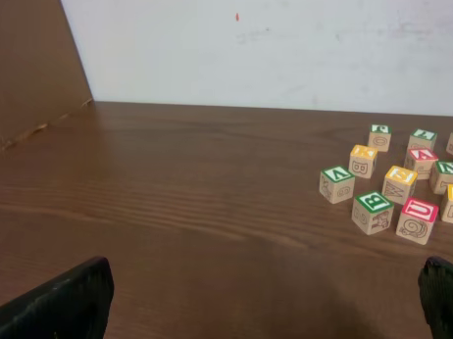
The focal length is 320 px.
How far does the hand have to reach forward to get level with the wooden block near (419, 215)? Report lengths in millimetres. About 187 mm.
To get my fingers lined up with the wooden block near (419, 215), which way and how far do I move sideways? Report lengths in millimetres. Right 153 mm.
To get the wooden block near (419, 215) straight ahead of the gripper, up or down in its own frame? Down.
